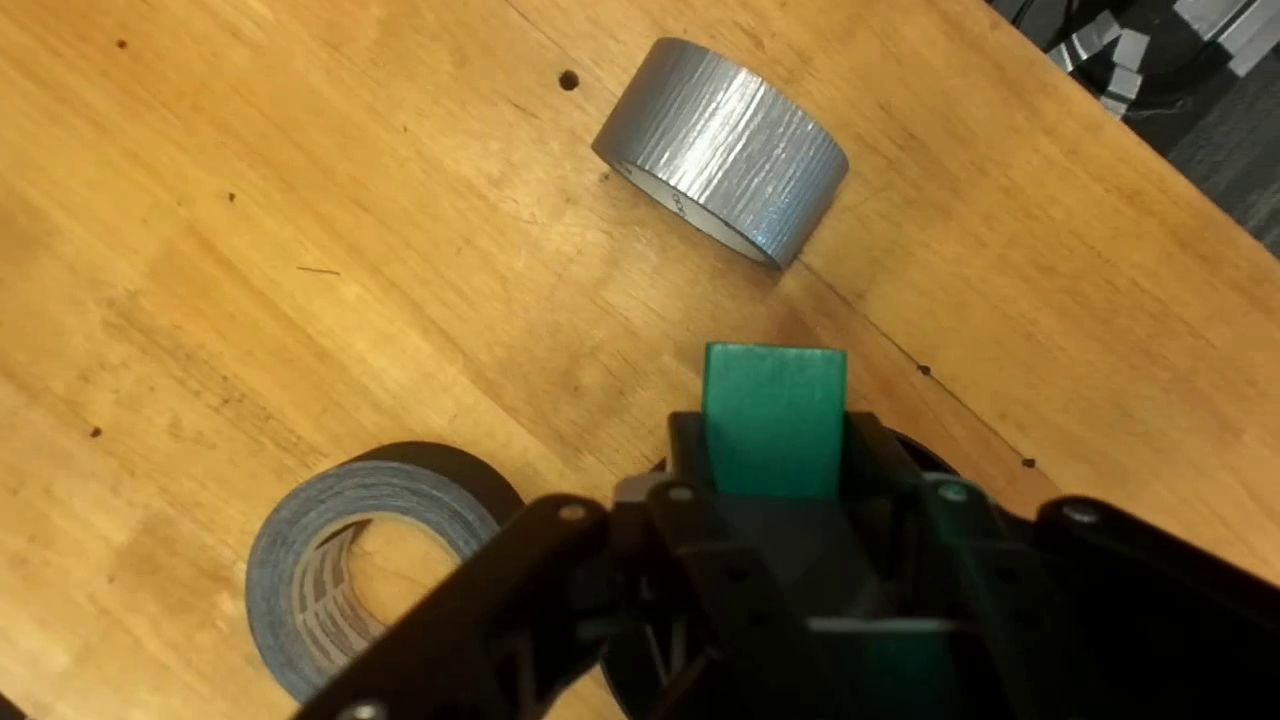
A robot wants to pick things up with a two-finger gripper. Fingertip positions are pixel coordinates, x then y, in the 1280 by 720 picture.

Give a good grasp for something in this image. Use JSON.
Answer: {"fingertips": [[672, 231], [770, 77]]}

